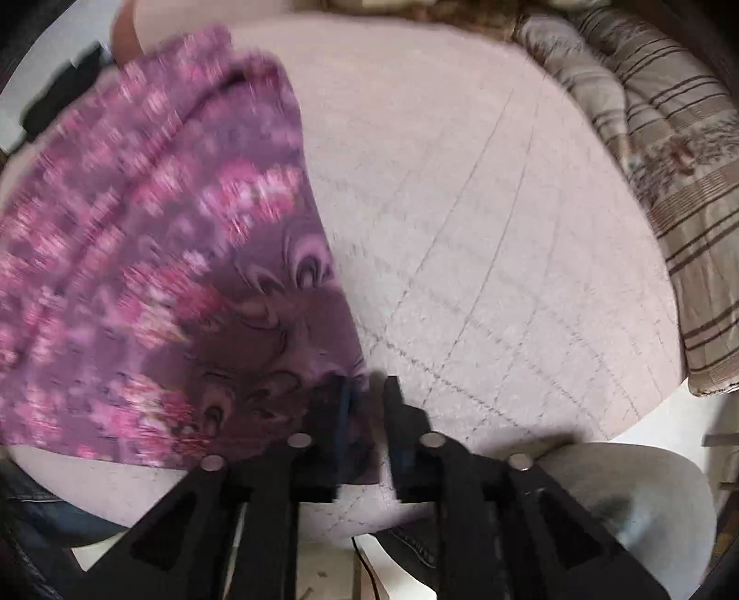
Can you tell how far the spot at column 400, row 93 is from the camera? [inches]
8.4 in
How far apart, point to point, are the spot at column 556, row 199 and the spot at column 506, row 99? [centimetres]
14.2 cm
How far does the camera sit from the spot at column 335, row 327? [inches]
5.2 in
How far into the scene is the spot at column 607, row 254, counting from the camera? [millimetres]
180 mm
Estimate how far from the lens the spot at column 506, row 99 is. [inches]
9.0 in
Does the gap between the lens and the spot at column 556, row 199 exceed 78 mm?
yes
